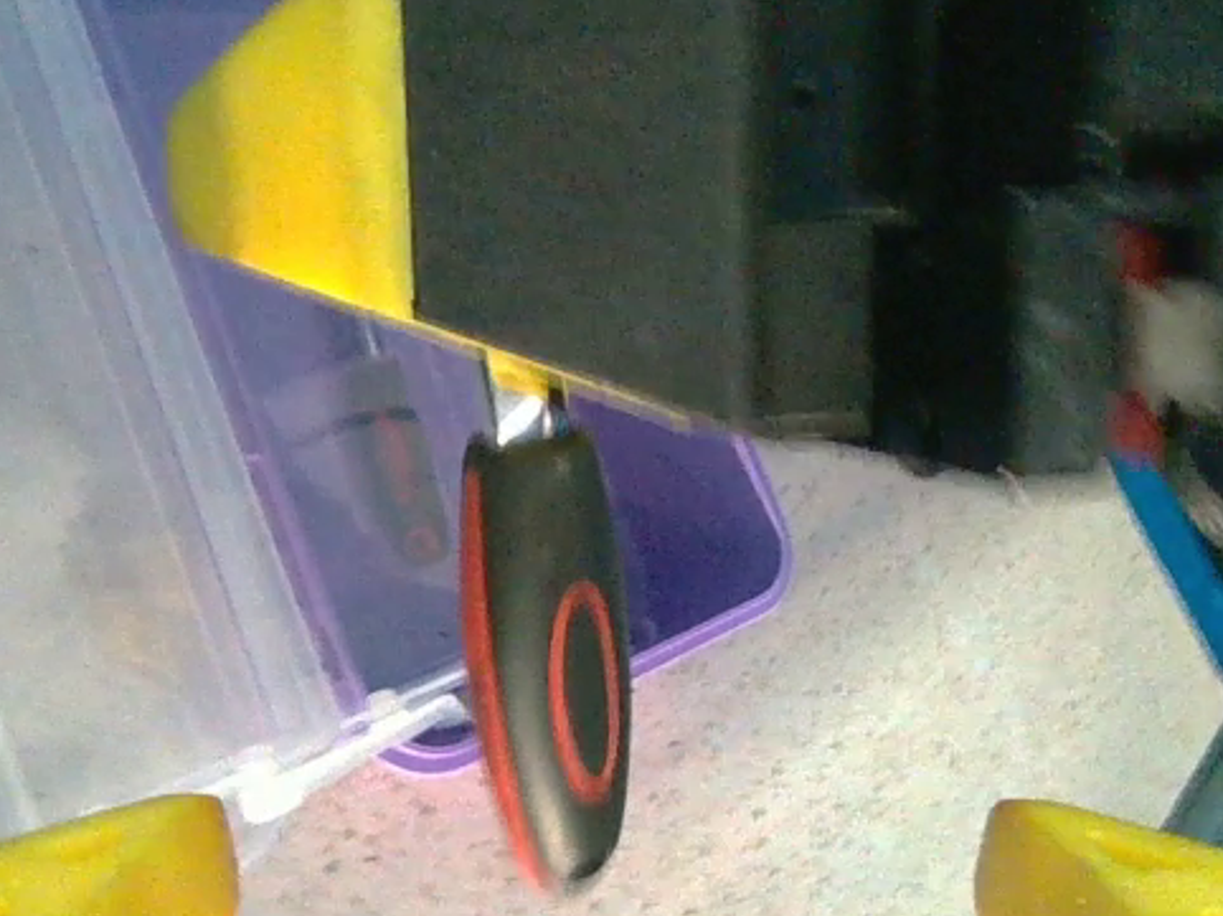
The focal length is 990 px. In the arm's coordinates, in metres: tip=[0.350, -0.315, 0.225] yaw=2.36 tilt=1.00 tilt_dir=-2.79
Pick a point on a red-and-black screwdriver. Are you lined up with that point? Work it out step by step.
Red-and-black screwdriver: at (551, 671)
Spot straight below the gripper: (162, 877)
Gap right in the picture ≈ 0.006 m
Gap up in the picture ≈ 0.023 m
Picture right, in the arm's axes = (cos(yaw), sin(yaw)) = (cos(2.36), sin(2.36)) = (-0.710, 0.704)
Picture up, in the arm's axes = (-sin(yaw), cos(yaw)) = (-0.704, -0.710)
Move = gap right × picture right + gap up × picture up = 0.006 × (-0.710, 0.704) + 0.023 × (-0.704, -0.710) = (-0.020, -0.012) m
Target = tip + move = (0.350, -0.315) + (-0.020, -0.012) = (0.330, -0.327) m
Length of the move = √((-0.020)² + (-0.012)²) = 0.023 m
Lined up (within 0.02 m)? 0.023 ≥ 0.02, so no
